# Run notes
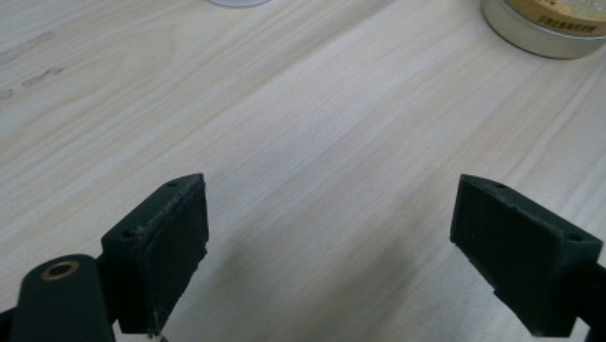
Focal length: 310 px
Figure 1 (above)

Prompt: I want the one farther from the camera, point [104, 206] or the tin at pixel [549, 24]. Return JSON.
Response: {"result": "tin at pixel [549, 24]"}

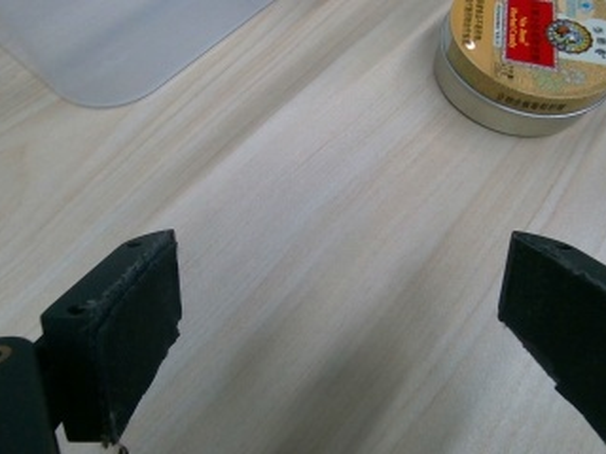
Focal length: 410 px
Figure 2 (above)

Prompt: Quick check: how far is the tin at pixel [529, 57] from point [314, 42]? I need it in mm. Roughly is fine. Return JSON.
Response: {"result_mm": 89}

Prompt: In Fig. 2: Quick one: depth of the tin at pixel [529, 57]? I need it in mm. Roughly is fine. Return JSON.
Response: {"result_mm": 152}

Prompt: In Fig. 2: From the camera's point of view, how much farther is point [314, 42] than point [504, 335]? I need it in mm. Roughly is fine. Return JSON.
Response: {"result_mm": 51}

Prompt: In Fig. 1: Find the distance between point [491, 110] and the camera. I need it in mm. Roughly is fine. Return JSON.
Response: {"result_mm": 147}

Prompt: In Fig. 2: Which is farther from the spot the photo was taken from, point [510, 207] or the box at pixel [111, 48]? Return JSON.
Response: {"result": "box at pixel [111, 48]"}

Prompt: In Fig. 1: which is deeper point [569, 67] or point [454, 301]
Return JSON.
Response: {"result": "point [569, 67]"}

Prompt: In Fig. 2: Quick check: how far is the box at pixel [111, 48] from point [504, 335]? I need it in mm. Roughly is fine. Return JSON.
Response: {"result_mm": 198}

